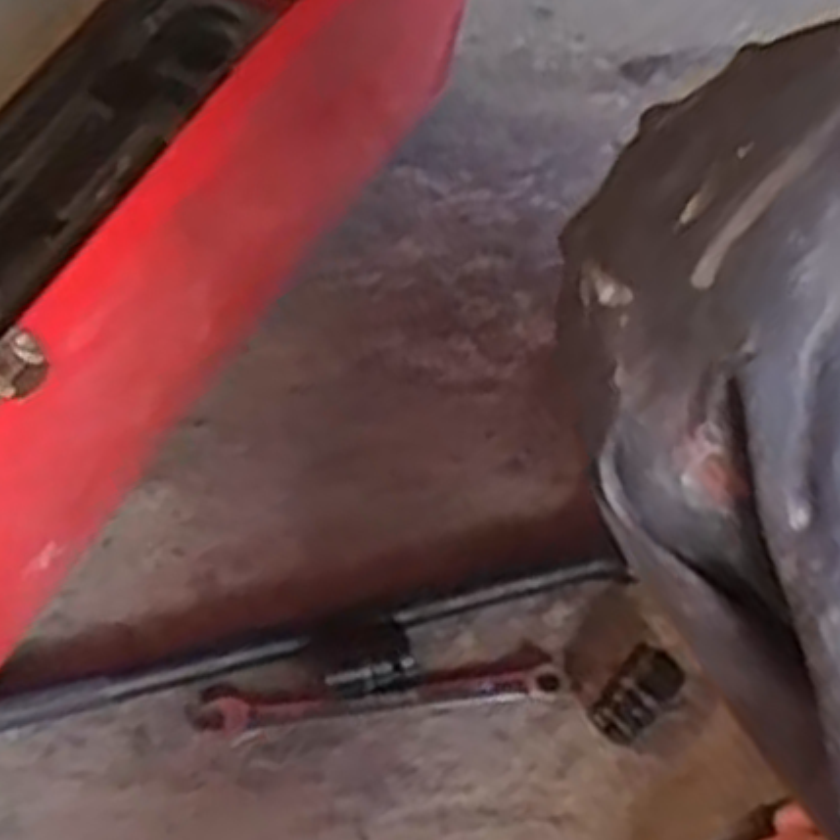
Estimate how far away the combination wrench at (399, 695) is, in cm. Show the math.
Edges: (190, 716), (563, 686)
Real span across the line of sight: about 16.1 cm
Span in pixels = sqrt((563 - 190)^2 + (716 - 686)^2) = 374 px
Focal length: about 1480 px
Distance = focal length * real span / span in pixels = 1480 * 16.1 / 374 = 63.7 cm
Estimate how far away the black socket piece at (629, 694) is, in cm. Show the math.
Edges: (671, 655), (602, 735)
Real span across the line of sight: about 4.5 cm
Span in pixels = sqrt((671 - 602)^2 + (735 - 655)^2) = 106 px
Distance = focal length * real span / span in pixels = 1480 * 4.5 / 106 = 62.8 cm
